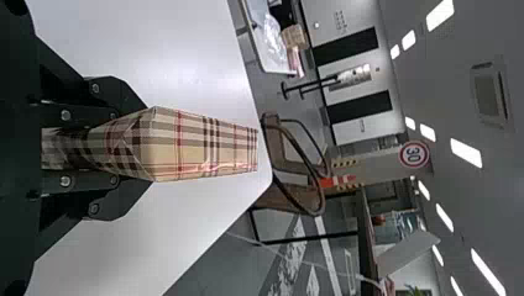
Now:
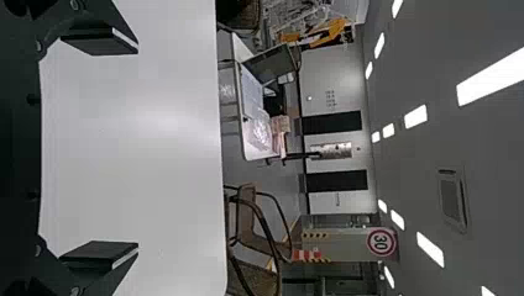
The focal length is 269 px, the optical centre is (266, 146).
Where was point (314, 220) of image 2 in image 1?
[341, 150]
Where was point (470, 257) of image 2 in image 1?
[512, 150]
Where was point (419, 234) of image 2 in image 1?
[453, 141]
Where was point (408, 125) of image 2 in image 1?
[431, 26]
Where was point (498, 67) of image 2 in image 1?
out of view
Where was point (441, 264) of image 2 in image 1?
[479, 165]
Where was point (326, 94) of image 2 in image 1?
[334, 16]
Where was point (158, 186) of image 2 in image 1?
[173, 48]
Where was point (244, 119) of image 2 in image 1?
[253, 26]
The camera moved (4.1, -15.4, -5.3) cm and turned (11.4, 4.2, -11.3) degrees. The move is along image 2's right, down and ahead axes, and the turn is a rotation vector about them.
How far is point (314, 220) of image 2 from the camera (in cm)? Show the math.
In image 1: (341, 150)
Lens distortion: small
With the camera's turn undone = (341, 150) rotated by (-11.4, -4.2, 11.3) degrees = (314, 217)
Shift in y = 217 - 220 = -3 px, too small to triangulate
Depth ≈ 1036.1 cm
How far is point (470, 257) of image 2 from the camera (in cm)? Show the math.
In image 1: (512, 150)
Lens distortion: small
With the camera's turn undone = (512, 150) rotated by (-11.4, -4.2, 11.3) degrees = (476, 248)
Shift in y = 248 - 257 = -9 px, too small to triangulate
Depth ≈ 344.5 cm
